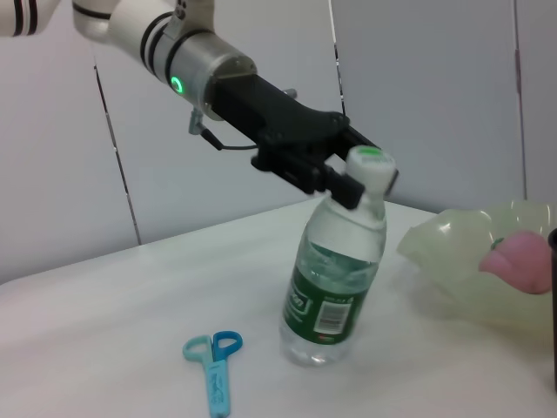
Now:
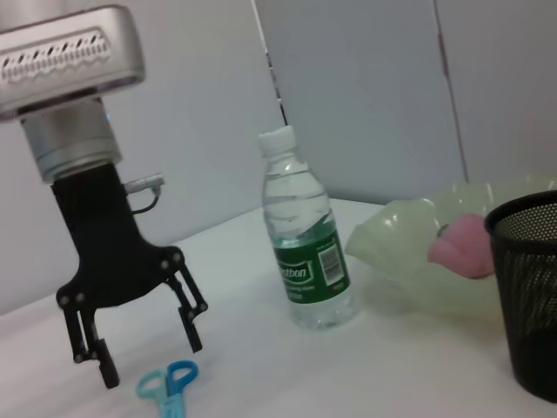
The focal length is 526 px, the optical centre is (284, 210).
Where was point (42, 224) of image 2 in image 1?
[103, 187]
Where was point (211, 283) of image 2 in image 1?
[258, 264]
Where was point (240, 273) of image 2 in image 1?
[286, 258]
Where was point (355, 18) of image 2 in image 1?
[433, 24]
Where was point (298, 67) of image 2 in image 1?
[366, 66]
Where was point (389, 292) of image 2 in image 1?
[435, 296]
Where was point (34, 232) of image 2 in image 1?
[95, 193]
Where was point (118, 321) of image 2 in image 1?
[167, 287]
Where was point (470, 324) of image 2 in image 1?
[515, 337]
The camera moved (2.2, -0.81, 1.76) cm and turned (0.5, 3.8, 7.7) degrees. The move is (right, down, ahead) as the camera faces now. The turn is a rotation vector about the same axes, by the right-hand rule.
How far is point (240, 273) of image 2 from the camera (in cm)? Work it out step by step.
Same point in image 1: (286, 258)
Lens distortion: small
Corrected for the turn = (286, 258) rotated by (-0.5, -3.8, -7.7) degrees = (258, 264)
Shift in x = 258 - 240 = 18 px
Pixels from centre = 258 - 284 = -26 px
Depth = (focal length * move right - pixels from centre * move ahead) / shift = (526 * 2.2 - (-26) * 1.76) / 18 = (1157.2 - (-45.76)) / 18 = 1202.96 / 18 = 66.8 cm
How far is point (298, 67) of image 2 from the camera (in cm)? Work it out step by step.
Same point in image 1: (366, 66)
Lens distortion: small
Corrected for the turn = (366, 66) rotated by (-0.5, -3.8, -7.7) degrees = (311, 65)
Shift in x = 311 - 298 = 13 px
Pixels from centre = 311 - 284 = 27 px
Depth = (focal length * move right - pixels from centre * move ahead) / shift = (526 * 2.2 - 27 * 1.76) / 13 = (1157.2 - 47.52) / 13 = 1109.68 / 13 = 85.4 cm
